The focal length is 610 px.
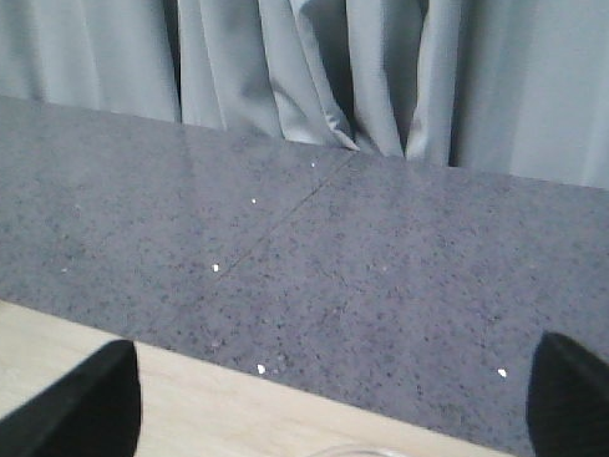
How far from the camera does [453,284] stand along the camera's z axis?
0.369 m

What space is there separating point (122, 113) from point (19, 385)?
0.449 m

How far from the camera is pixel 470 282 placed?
0.370m

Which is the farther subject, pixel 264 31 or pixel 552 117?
pixel 264 31

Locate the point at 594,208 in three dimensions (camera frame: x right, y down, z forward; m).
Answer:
(0.222, -0.015, 0.455)

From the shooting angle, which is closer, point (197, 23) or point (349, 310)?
point (349, 310)

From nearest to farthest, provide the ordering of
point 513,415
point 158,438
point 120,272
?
point 158,438 < point 513,415 < point 120,272

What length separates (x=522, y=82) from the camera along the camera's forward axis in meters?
0.502

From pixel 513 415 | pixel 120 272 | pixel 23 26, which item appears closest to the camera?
pixel 513 415

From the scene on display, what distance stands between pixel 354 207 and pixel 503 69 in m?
0.181

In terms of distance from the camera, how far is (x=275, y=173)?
524 mm

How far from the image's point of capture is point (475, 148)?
0.542m

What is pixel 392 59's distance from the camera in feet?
1.675

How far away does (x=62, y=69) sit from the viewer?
69.9cm

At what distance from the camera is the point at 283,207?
0.467 meters

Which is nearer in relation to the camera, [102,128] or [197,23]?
[197,23]

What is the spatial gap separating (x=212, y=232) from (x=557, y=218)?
252 millimetres

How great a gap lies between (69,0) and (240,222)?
37.9 cm

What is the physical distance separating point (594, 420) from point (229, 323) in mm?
265

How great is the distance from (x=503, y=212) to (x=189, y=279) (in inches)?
9.27

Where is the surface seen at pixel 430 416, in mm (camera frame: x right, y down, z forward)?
(57, 85, 276)

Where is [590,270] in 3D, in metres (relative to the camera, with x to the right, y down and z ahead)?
(0.181, 0.027, 0.378)

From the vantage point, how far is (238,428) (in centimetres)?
24.9
